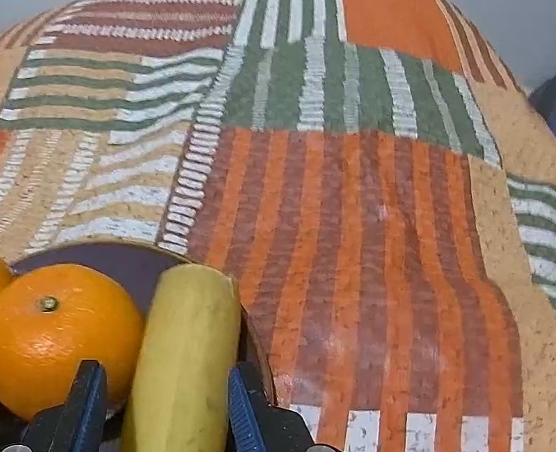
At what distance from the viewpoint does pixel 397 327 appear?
17.7 cm

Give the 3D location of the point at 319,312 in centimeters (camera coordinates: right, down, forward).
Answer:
(1.9, 3.7, 18.5)

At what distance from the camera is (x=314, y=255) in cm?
21.7

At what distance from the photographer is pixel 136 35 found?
38.4 centimetres

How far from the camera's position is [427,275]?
0.669 feet

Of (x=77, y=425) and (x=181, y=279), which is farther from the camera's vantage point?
(x=181, y=279)

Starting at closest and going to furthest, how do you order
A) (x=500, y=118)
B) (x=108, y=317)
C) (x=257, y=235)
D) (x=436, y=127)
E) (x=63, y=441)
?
(x=63, y=441), (x=108, y=317), (x=257, y=235), (x=436, y=127), (x=500, y=118)

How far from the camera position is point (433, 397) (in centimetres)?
15.6

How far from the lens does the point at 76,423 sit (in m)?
0.077

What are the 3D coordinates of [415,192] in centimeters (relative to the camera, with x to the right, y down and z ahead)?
(8.4, -2.1, 25.2)

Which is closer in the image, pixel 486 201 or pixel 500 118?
pixel 486 201

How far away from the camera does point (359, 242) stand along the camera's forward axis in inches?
8.61

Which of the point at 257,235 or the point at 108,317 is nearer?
the point at 108,317

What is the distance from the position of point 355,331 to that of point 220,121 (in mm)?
177

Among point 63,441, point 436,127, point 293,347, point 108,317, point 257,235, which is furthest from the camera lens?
point 436,127

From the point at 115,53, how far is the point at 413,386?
0.367 meters

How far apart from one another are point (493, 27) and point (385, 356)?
127.0cm

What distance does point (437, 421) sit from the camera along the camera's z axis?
0.491ft

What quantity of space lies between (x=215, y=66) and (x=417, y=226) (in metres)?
0.213

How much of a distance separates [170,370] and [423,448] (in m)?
0.101

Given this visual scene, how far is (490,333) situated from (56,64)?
0.398 m

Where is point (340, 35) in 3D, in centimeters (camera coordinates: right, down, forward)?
(6.5, -17.0, 36.1)

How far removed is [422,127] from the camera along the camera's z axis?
28.1 cm
